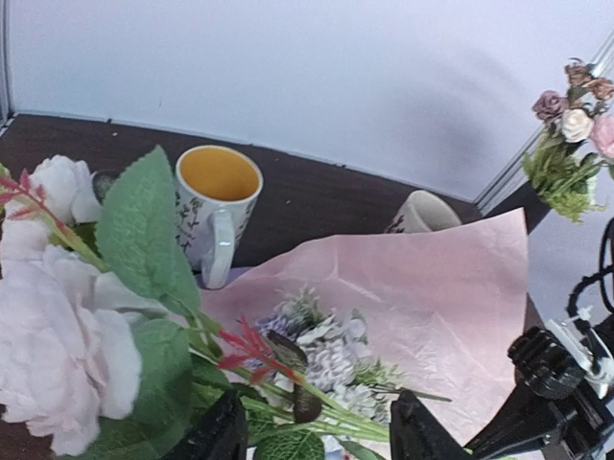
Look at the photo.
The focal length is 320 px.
How much does the wrist need to advance for the fingertips to be even with the paper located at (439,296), in centimeters?
28.6
Need the left-right offset of the cream mug located at (218,179) wrt the fingertips. [centimeters] Positive means right.
-11.2
How much further along its pointing direction must the tool tip go to reach the level of the cream mug located at (218,179), in centimeters?
27.7
Compute the up-down displacement of the cream mug located at (218,179) from the gripper's pointing axis in the gripper's own frame. [centimeters] Use signs: + is down.
-0.5
